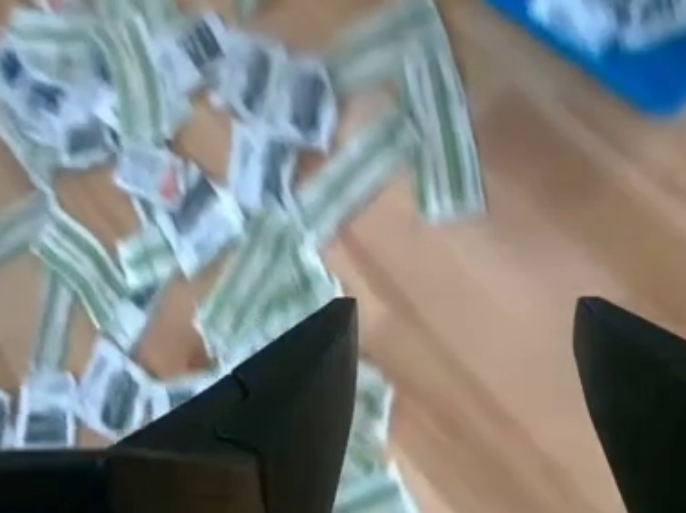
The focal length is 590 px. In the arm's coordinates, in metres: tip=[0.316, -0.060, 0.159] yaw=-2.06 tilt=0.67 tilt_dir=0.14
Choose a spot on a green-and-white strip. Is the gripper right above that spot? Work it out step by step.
Green-and-white strip: pixel (0, 237)
Going straight down, the gripper lands at: (604, 315)
Gap right in the image ~ -0.407 m
Gap up in the image ~ 0.054 m
Image right, in the arm's axes = (cos(yaw), sin(yaw)) = (cos(-2.06), sin(-2.06)) = (-0.470, -0.883)
Image up, in the arm's axes = (-sin(yaw), cos(yaw)) = (0.883, -0.470)
Move = gap right * image right + gap up * image up = -0.407 * (-0.470, -0.883) + 0.054 * (0.883, -0.470) = (0.239, 0.334) m
Goal = tip + move = (0.316, -0.060) + (0.239, 0.334) = (0.555, 0.274) m
Length of the move = sqrt(0.239**2 + 0.334**2) = 0.411 m
Lined up (within 0.02 m)? 0.411 >= 0.02, so no
